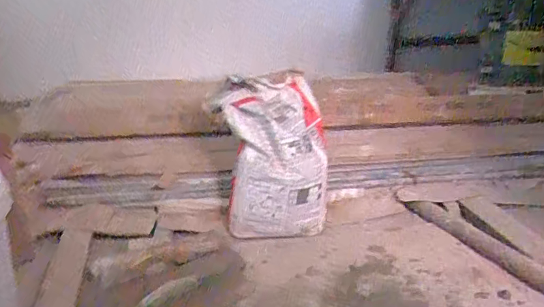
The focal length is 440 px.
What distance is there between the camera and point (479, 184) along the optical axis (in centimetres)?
123.5

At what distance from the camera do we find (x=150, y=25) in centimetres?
125.7

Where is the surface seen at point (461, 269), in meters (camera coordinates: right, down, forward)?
(0.420, 0.257, 0.965)

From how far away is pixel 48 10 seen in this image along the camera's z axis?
133.1 centimetres

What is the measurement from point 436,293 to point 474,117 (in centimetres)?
70.2

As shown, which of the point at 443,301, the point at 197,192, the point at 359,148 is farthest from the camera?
the point at 359,148

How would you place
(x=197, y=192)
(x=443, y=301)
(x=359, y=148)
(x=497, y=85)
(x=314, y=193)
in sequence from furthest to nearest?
(x=497, y=85) → (x=359, y=148) → (x=197, y=192) → (x=314, y=193) → (x=443, y=301)

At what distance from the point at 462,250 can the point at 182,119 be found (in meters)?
0.804

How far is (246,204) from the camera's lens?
1020 millimetres

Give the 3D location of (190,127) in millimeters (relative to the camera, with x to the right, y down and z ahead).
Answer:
(-235, -76, 1247)

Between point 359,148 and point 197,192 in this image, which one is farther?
point 359,148

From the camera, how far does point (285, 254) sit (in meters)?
1.060

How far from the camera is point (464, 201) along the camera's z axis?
1.160 m

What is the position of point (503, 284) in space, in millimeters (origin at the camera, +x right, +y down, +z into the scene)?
(497, 280, 933)

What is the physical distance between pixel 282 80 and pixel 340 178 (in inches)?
14.40

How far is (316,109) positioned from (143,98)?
54.6 centimetres

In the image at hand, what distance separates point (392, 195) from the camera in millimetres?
1182

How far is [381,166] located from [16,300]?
3.015ft

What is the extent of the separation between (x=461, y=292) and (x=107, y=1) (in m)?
1.144

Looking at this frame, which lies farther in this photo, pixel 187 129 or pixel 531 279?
pixel 187 129

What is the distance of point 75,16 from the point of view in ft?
4.300

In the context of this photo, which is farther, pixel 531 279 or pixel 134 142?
pixel 134 142

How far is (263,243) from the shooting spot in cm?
104.9
